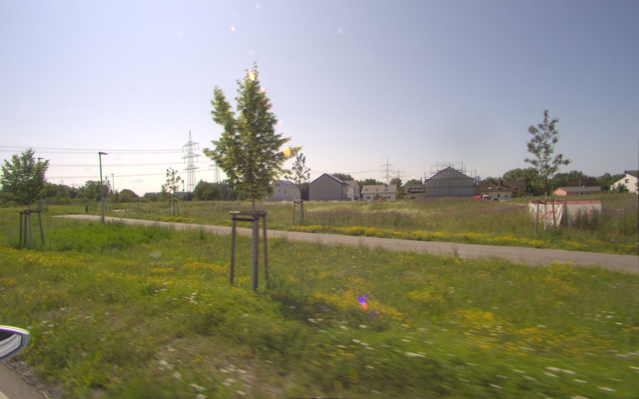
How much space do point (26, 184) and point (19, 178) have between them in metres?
0.34

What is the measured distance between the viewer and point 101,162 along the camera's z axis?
24.3m

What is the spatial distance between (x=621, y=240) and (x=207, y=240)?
17272mm

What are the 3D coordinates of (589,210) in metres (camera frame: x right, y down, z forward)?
(15.01, 0.29, 18.20)

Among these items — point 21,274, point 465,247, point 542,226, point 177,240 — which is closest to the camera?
point 21,274

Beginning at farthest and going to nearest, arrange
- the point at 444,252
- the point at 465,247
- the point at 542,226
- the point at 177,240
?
the point at 542,226
the point at 177,240
the point at 465,247
the point at 444,252

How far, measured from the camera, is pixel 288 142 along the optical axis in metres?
6.09

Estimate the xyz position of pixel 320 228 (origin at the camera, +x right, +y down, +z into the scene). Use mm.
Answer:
(21, 1321, 19531)

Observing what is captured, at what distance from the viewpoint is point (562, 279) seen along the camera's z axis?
27.9 ft

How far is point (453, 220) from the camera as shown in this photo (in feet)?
83.2

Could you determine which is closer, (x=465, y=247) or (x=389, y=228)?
(x=465, y=247)

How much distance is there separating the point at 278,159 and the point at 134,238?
12325 millimetres

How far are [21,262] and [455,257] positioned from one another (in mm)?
11479

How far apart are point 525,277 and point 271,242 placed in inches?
361

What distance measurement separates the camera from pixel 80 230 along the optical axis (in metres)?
20.4

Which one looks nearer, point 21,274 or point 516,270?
point 21,274

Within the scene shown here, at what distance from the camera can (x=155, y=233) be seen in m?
17.0

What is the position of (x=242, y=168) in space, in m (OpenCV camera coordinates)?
(-1.44, -0.66, 6.08)

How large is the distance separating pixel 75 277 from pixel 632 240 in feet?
64.0

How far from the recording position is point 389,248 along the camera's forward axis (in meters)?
13.3

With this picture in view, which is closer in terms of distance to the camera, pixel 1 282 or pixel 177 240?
pixel 1 282

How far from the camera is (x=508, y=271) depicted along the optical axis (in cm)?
866

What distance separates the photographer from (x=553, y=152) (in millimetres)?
14885
